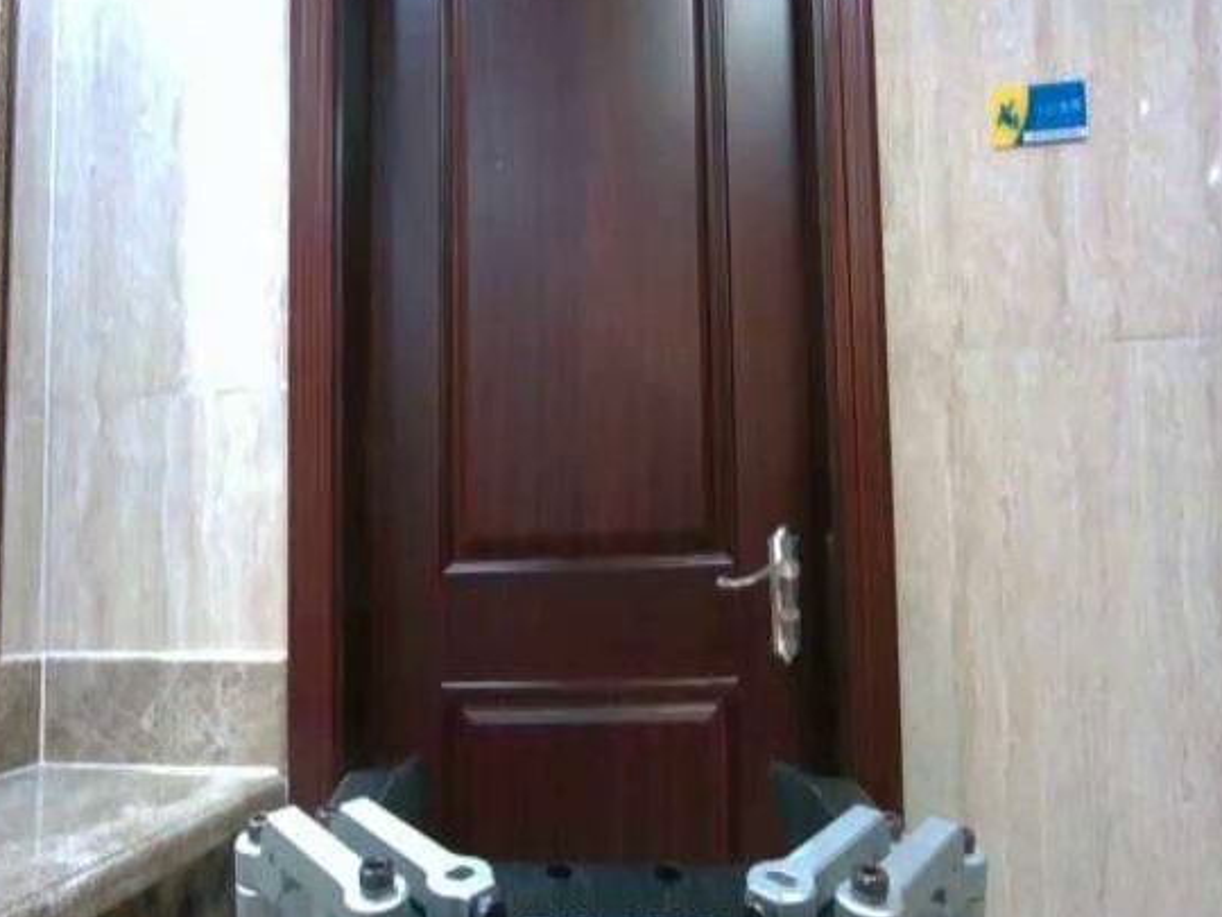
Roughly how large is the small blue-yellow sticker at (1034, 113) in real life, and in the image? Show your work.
Physical span ≈ 12.4 cm
Endpoints: (992, 118), (1086, 108)
Apparent span = √((1086 - 992)² + (118 - 108)²) = 95 px
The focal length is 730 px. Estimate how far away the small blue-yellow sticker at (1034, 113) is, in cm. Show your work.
Distance = focal length × physical span / apparent span = 730 × 12.4 / 95 = 95.3 cm
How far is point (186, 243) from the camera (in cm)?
109.7
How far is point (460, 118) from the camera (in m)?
1.16
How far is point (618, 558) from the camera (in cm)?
109.4
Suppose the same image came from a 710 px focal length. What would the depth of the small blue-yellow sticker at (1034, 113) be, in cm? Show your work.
Distance = focal length × physical span / apparent span = 710 × 12.4 / 95 = 92.7 cm
